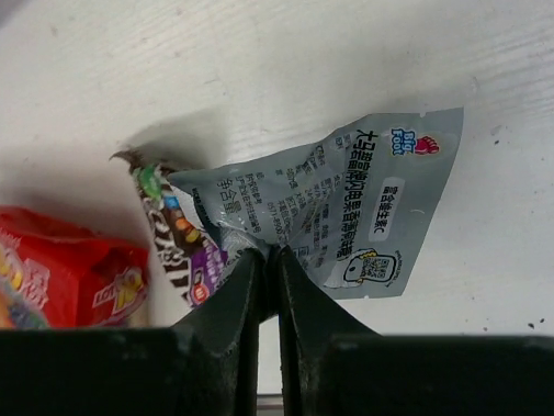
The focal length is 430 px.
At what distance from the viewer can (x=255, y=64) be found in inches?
7.94

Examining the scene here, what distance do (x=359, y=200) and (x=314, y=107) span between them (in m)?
0.062

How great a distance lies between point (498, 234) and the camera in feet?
0.664

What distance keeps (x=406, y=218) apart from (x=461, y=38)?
0.076m

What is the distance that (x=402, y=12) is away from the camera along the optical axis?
17.2 cm

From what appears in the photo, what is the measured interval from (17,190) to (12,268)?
7.7cm

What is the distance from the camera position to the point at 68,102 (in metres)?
0.247

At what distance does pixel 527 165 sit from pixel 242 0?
14.4cm

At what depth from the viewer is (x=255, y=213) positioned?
0.149 m

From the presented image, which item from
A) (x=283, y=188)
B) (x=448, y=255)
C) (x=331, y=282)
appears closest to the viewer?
(x=283, y=188)

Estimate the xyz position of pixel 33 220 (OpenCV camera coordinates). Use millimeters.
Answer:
(-141, 7, 248)

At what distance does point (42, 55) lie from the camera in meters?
0.238

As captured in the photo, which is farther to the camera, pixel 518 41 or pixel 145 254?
pixel 145 254

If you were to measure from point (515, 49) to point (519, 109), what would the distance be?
0.024 m

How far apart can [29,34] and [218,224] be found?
0.178 meters

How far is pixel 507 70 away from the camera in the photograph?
0.170m

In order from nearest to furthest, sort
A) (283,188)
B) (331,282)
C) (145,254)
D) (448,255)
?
(283,188)
(331,282)
(448,255)
(145,254)

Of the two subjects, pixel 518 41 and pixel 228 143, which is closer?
pixel 518 41

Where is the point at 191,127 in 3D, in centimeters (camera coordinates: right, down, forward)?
(-4.6, -4.3, 22.9)

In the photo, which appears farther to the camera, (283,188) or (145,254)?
(145,254)

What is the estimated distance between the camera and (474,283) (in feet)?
0.715

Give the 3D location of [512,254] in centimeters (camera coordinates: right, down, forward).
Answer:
(11.2, 2.2, 20.5)

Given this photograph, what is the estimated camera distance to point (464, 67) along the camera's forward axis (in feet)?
0.572
